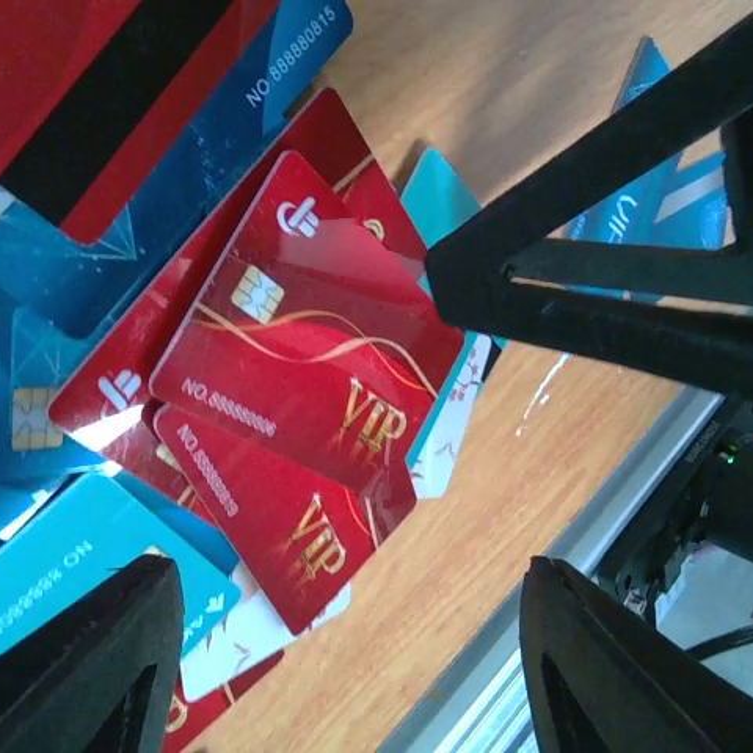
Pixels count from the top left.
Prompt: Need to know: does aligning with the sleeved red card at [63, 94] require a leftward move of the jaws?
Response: yes

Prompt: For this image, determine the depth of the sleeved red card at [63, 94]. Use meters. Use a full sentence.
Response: The scene depth at the sleeved red card at [63, 94] is 0.094 metres.

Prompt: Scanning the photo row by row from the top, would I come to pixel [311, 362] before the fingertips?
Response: Yes.

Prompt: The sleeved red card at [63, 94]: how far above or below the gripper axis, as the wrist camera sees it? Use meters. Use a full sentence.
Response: Looking through the wrist camera, the vertical separation between the gripper's forward line and the sleeved red card at [63, 94] is 0.069 metres up.

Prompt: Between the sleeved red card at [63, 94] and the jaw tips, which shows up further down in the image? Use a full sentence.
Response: In the image, the jaw tips appear further down.

